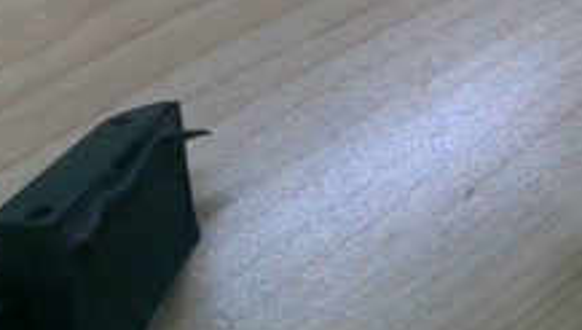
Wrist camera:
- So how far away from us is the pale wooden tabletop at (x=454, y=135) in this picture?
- 11.4 cm
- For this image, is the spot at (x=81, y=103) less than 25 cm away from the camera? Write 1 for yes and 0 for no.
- 1
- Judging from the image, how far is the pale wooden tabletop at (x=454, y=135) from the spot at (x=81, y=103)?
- 7.3 cm
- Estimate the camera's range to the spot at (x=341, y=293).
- 10.1 cm
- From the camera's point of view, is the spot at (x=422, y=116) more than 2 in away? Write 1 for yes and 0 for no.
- 1
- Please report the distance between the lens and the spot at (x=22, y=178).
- 11.1 cm
